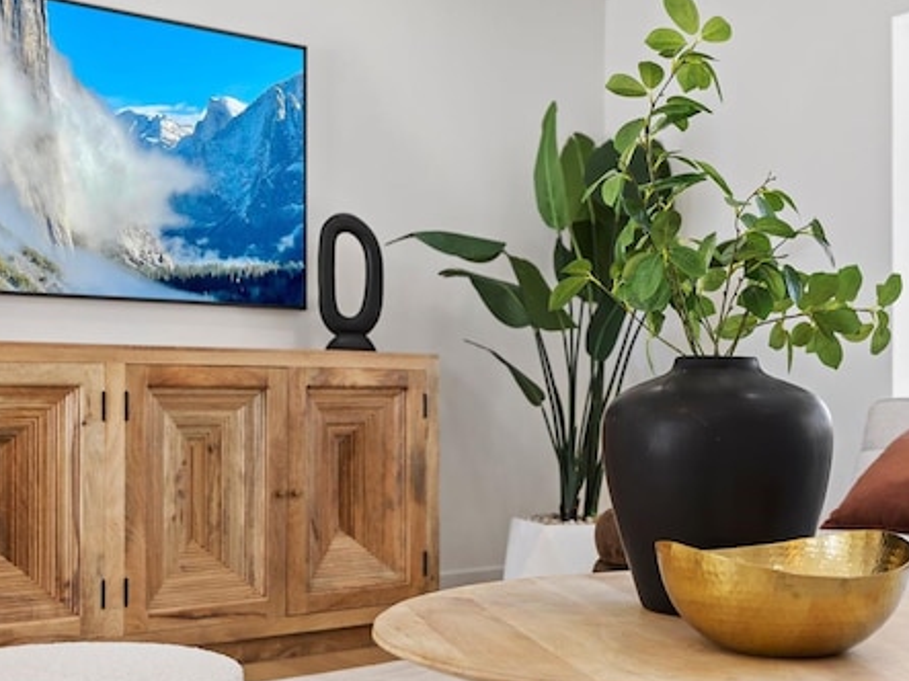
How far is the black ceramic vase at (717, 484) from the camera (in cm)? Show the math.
Opposite edges: (677, 358), (675, 612)
Physical size ≈ 31.0 cm
Apparent size = √((677 - 675)² + (612 - 358)²) = 254 px
Focal length ≈ 1220 px
Distance = focal length · physical size / apparent size = 1220 · 31.0 / 254 = 148.9 cm
